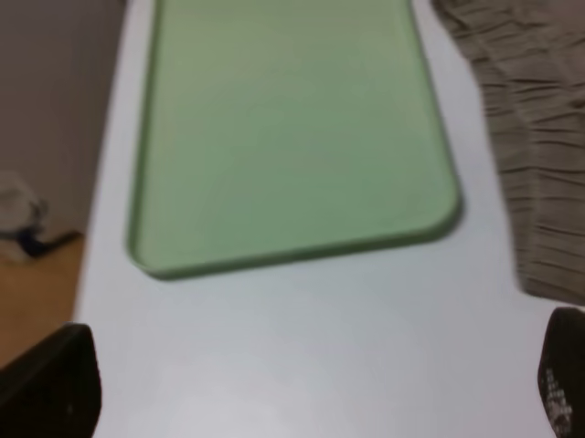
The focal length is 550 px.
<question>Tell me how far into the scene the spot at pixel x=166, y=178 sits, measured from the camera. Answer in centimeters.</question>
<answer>The spot at pixel x=166, y=178 sits about 45.4 centimeters away.</answer>
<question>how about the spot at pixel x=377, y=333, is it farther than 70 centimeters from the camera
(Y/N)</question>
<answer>N</answer>
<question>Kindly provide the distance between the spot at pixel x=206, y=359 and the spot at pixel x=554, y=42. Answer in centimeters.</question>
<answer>I get 35.9 centimeters.</answer>
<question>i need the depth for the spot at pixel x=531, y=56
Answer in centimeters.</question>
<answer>The depth is 43.9 centimeters.</answer>
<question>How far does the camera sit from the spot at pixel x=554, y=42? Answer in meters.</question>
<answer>Depth: 0.443 meters.</answer>
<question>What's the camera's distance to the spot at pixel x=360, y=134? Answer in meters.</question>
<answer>Close to 0.431 meters.</answer>
